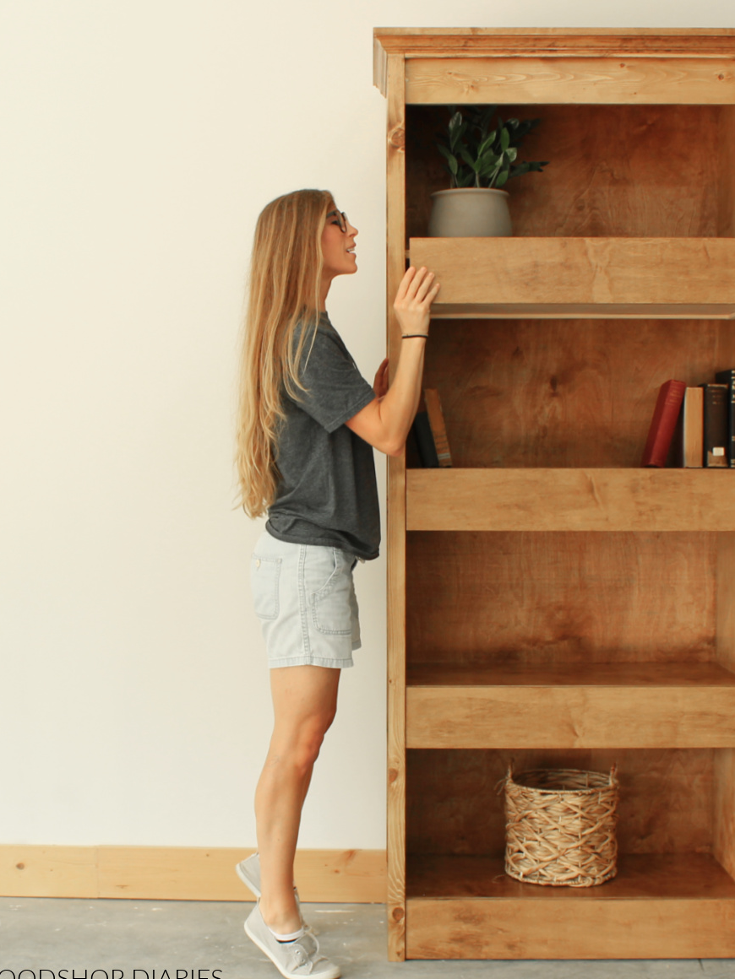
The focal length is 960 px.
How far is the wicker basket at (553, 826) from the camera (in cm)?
222.3
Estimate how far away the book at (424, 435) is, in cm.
215.8
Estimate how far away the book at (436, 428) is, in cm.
219.1
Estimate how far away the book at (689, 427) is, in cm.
220.5
